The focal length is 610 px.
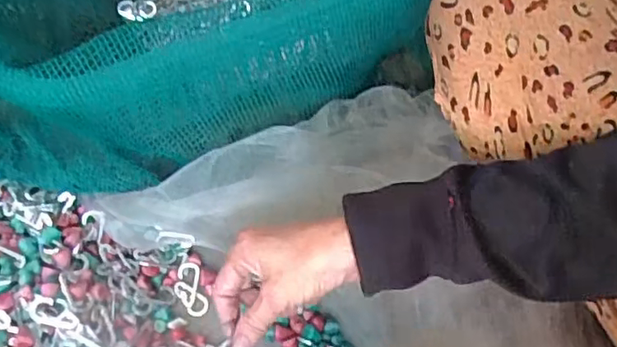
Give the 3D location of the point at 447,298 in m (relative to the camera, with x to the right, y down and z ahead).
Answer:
(0.103, 0.092, 0.450)

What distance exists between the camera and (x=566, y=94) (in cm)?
38.1

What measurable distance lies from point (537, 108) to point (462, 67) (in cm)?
5.6

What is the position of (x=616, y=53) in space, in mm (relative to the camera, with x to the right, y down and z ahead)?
(189, -74, 374)

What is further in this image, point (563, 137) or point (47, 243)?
point (47, 243)

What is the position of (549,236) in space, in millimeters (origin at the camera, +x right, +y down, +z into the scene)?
(137, 36, 345)

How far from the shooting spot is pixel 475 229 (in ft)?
1.167

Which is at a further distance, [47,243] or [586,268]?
[47,243]

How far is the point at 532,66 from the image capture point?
0.384m

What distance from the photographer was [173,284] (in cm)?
52.4

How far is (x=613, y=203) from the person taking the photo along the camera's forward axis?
1.071ft

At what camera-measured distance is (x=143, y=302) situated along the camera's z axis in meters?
0.503

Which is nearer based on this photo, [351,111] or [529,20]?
[529,20]

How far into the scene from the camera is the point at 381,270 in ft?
1.253

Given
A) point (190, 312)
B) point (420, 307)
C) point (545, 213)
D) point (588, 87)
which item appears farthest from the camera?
point (190, 312)

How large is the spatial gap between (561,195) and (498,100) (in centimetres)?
8.7

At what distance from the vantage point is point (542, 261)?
0.353 m

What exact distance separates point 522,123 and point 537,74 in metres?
0.033

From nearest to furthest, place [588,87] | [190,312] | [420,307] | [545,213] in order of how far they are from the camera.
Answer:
1. [545,213]
2. [588,87]
3. [420,307]
4. [190,312]

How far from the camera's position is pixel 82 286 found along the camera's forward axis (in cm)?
48.1

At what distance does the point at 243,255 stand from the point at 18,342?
0.194 metres

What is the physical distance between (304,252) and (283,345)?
138 mm
